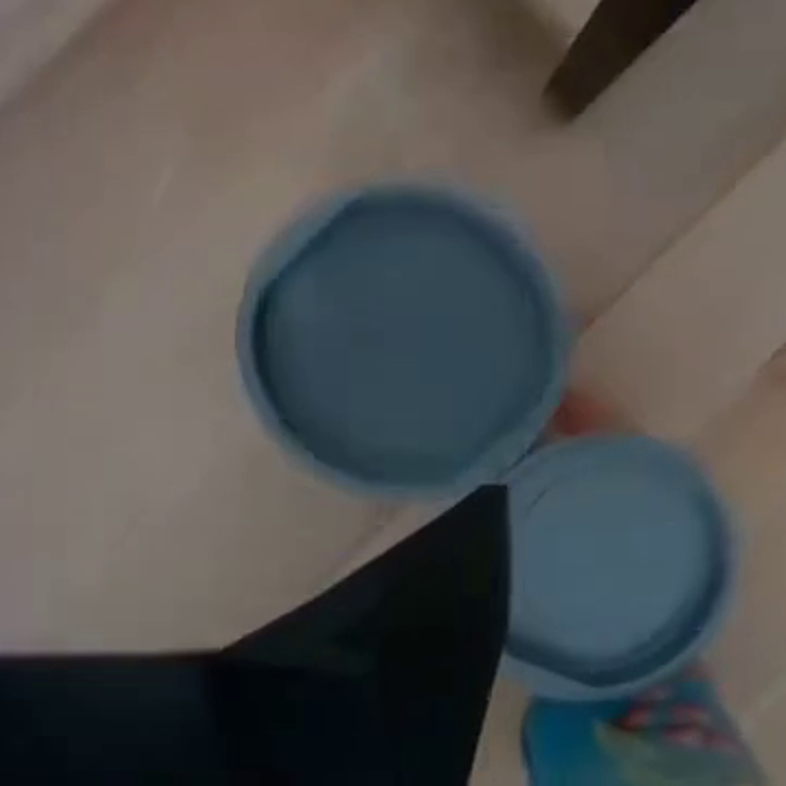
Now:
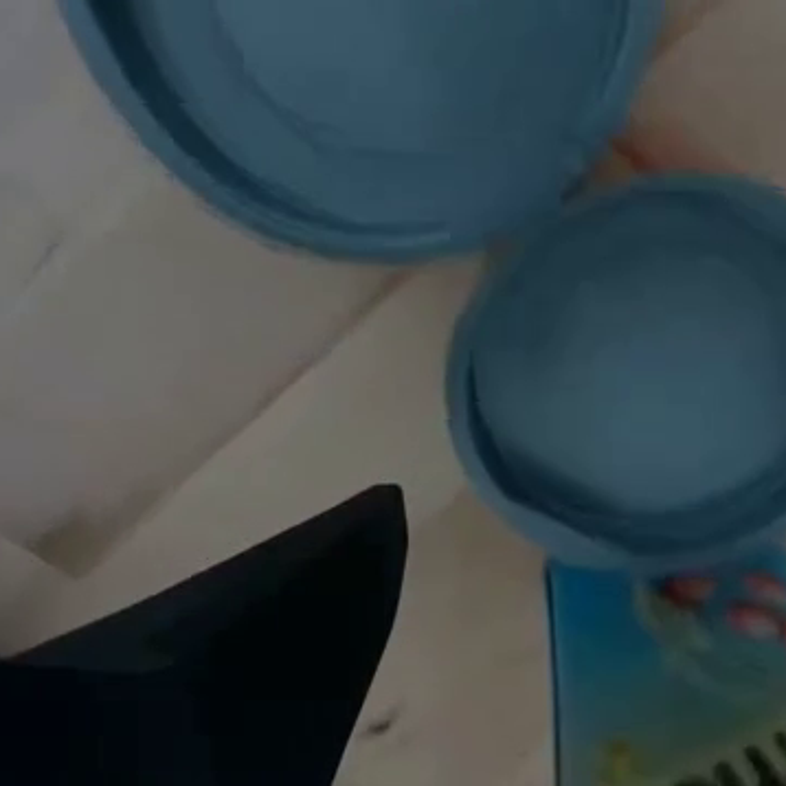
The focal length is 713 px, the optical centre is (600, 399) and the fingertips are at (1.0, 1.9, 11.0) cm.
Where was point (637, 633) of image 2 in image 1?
[599, 752]
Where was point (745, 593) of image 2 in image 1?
[675, 719]
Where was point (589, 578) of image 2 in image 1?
[563, 711]
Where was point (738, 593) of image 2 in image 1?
[670, 720]
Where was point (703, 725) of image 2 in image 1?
out of view
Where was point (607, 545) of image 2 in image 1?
[574, 682]
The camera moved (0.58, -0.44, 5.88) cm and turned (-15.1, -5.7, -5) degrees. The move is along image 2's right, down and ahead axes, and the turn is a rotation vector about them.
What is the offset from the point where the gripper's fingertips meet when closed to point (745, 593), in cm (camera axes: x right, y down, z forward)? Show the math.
Match in image 1: (675, 719)
Lens distortion: small
Without the rotation = (675, 719) rotated by (15.1, 5.7, 5) degrees = (721, 523)
Shift in y = 523 - 593 = -70 px
Pixels from centre = 523 - 399 = 124 px
Depth = (focal length · move down - pixels from centre · move ahead) / shift = (713 · (-0.44) - 124 · 5.88) / (-70) = (-313.72 - 729.12) / (-70) = -1042.84 / (-70) = 14.9 cm
Right of the camera = (x - centre x) · depth / focal length = (745 - 600) · 14.9 / 713 = 3.0 cm
Down from the camera = (y - centre y) · depth / focal length = (593 - 399) · 14.9 / 713 = 4.1 cm
Offset = (right, down, depth) - fingertips = (3.0, 4.1, 14.9) - (1.0, 1.9, 11.0) = (2.0, 2.2, 3.9) cm
If I closed now, would that point be between the fingertips? no
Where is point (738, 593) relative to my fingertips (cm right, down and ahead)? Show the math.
Match in image 1: (670, 720)
Lens distortion: small
Without the rotation = (670, 720) rotated by (15.1, 5.7, 5) degrees = (716, 524)
Shift in y = 524 - 593 = -69 px
Pixels from centre = 524 - 399 = 125 px
Depth = (focal length · move down - pixels from centre · move ahead) / shift = (713 · (-0.44) - 125 · 5.88) / (-69) = (-313.72 - 735) / (-69) = -1048.72 / (-69) = 15.2 cm
Right of the camera = (x - centre x) · depth / focal length = (738 - 600) · 15.2 / 713 = 2.9 cm
Down from the camera = (y - centre y) · depth / focal length = (593 - 399) · 15.2 / 713 = 4.1 cm
Offset = (right, down, depth) - fingertips = (2.9, 4.1, 15.2) - (1.0, 1.9, 11.0) = (1.9, 2.2, 4.2) cm
If I closed now, would that point be between the fingertips? no
